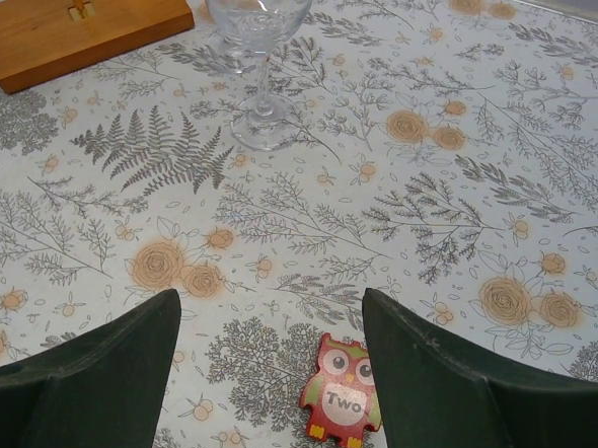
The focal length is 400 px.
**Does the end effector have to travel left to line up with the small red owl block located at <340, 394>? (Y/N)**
N

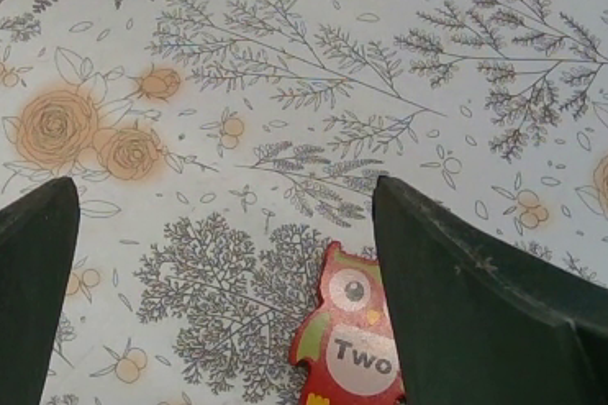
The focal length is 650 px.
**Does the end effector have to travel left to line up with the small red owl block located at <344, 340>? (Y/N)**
N

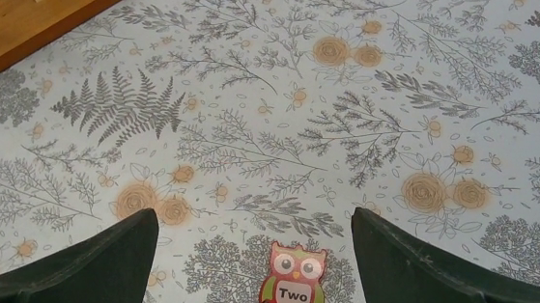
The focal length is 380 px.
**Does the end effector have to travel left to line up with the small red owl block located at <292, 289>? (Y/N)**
N

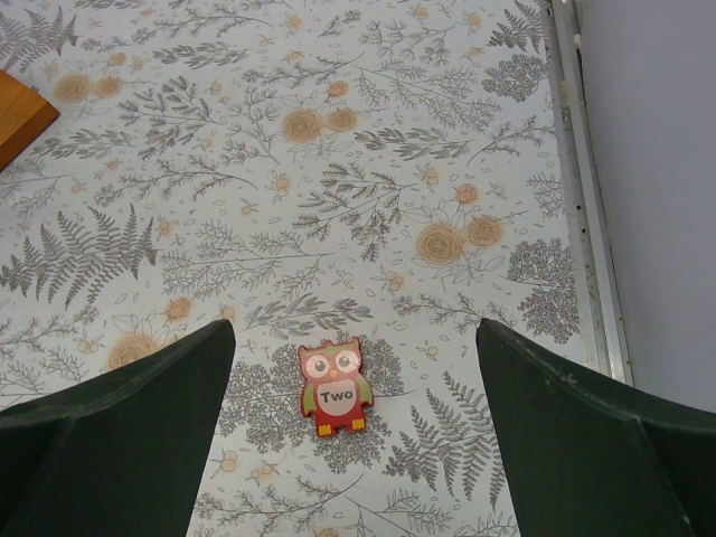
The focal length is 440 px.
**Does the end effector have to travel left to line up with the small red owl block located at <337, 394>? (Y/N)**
Y

